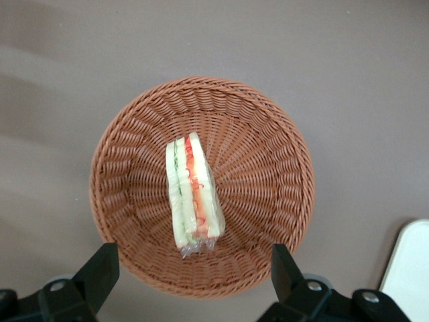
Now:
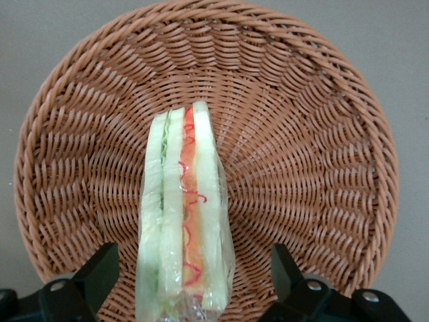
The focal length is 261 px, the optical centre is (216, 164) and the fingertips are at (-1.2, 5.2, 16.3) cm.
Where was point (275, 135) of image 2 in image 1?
[241, 146]
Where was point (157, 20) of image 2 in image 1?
[164, 93]
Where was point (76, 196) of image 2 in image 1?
[123, 200]
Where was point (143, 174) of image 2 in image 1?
[165, 179]
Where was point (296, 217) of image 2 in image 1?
[262, 195]
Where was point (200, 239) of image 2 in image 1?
[202, 205]
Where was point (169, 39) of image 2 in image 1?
[171, 100]
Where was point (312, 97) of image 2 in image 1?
[258, 121]
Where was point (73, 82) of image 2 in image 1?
[119, 131]
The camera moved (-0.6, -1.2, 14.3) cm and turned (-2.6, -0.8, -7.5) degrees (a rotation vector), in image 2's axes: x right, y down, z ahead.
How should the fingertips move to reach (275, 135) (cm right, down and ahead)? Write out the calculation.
Match in image 1: (241, 146)
Lens distortion: small
Without the rotation = (241, 146) rotated by (2.6, 0.8, 7.5) degrees = (248, 138)
Shift in x = 248 - 275 = -27 px
Pixels from centre = 248 - 216 = 32 px
Depth = (focal length * move right - pixels from centre * move ahead) / shift = (261 * (-0.6) - 32 * 14.3) / (-27) = (-156.6 - 457.6) / (-27) = -614.2 / (-27) = 22.7 cm
Right of the camera = (x - centre x) * depth / focal length = (275 - 216) * 22.7 / 261 = 5.1 cm
Down from the camera = (y - centre y) * depth / focal length = (135 - 164) * 22.7 / 261 = -2.5 cm
Offset = (right, down, depth) - fingertips = (5.1, -2.5, 22.7) - (-1.2, 5.2, 16.3) = (6.3, -7.7, 6.4) cm
If I closed now, would that point be between the fingertips? no
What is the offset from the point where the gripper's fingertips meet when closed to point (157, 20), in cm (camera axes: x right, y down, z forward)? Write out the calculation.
Match in image 1: (164, 93)
Lens distortion: small
Without the rotation = (164, 93) rotated by (2.6, 0.8, 7.5) degrees = (178, 74)
Shift in y = 74 - 20 = 54 px
Pixels from centre = 74 - 164 = -90 px
Depth = (focal length * move down - pixels from centre * move ahead) / shift = (261 * (-1.2) - (-90) * 14.3) / 54 = (-313.2 - (-1287)) / 54 = 973.8 / 54 = 18.0 cm
Right of the camera = (x - centre x) * depth / focal length = (157 - 216) * 18.0 / 261 = -4.1 cm
Down from the camera = (y - centre y) * depth / focal length = (20 - 164) * 18.0 / 261 = -9.9 cm
Offset = (right, down, depth) - fingertips = (-4.1, -9.9, 18.0) - (-1.2, 5.2, 16.3) = (-2.9, -15.1, 1.7) cm
If I closed now, would that point be between the fingertips? no
